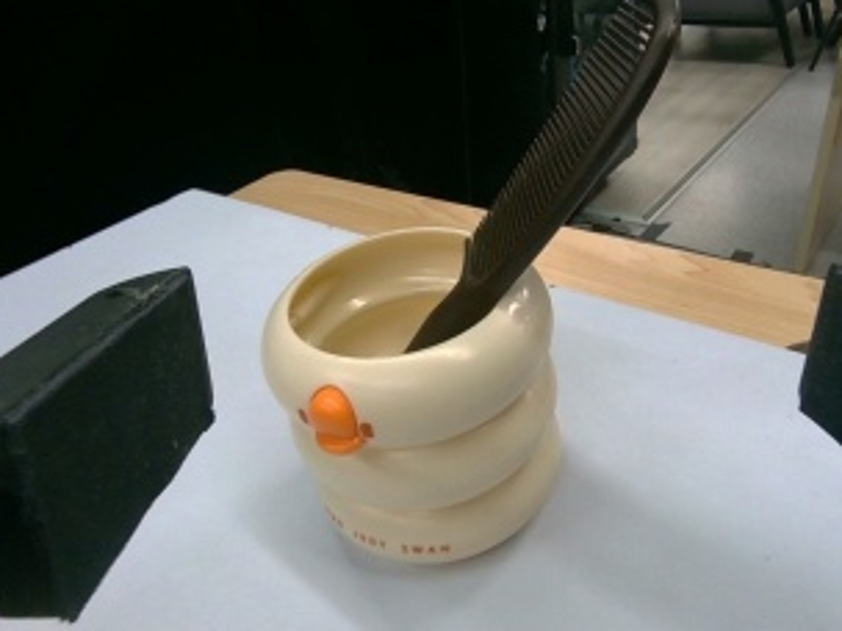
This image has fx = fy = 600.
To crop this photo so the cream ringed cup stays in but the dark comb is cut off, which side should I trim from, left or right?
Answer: right
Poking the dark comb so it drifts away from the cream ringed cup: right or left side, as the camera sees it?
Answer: left
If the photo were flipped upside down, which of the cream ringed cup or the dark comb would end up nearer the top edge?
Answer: the cream ringed cup
